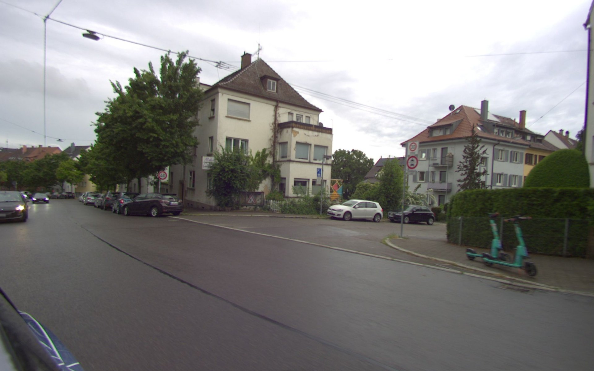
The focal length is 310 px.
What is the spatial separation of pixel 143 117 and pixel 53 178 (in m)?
67.7

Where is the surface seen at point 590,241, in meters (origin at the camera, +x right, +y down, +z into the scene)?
(7.83, 1.47, 8.11)

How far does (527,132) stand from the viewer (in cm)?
4138

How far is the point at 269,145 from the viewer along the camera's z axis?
2660 cm

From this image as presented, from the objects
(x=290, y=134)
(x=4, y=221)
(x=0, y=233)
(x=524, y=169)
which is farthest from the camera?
(x=524, y=169)

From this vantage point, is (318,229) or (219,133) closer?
(318,229)

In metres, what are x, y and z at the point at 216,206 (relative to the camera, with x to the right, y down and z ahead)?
(-5.86, 1.68, 23.84)

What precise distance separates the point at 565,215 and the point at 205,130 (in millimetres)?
23205

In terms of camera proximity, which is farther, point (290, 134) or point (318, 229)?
point (290, 134)

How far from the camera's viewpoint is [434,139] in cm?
3997

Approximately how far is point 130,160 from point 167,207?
13.5 meters

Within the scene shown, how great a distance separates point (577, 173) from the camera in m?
15.4

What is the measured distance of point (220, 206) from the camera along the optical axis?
23636 millimetres

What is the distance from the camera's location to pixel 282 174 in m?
26.2

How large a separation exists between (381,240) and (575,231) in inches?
267

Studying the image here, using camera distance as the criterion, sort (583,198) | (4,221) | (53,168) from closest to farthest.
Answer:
(583,198) → (4,221) → (53,168)

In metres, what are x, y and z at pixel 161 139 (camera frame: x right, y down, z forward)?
(-8.85, -2.93, 20.77)

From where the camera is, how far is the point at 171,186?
110 ft

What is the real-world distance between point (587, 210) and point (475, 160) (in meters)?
26.9

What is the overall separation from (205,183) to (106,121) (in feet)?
27.2

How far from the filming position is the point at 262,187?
26.3 metres

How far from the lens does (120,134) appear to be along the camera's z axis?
21.7m

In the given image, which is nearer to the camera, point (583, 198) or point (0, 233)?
point (583, 198)
